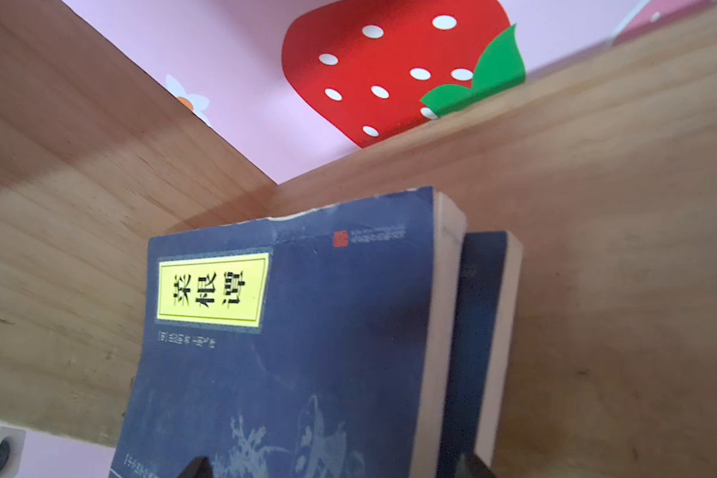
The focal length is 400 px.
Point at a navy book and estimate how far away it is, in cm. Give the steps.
Position in the image: (488, 271)
Edges: (443, 421), (496, 427)
Apparent span = sqrt((496 - 443)^2 + (427 - 421)^2) = 53 px
Actual span: about 1.5 cm
Distance from the camera = focal length * actual span / apparent span = 400 * 1.5 / 53 = 11.3 cm
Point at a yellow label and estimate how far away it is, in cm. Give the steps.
Position in the image: (213, 290)
Edges: (211, 323), (214, 257)
Apparent span = sqrt((214 - 211)^2 + (323 - 257)^2) = 66 px
Actual span: about 3.0 cm
Distance from the camera = focal length * actual span / apparent span = 400 * 3.0 / 66 = 18.2 cm
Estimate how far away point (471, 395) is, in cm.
11.2
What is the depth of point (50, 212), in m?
0.21
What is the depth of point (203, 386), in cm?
17.7
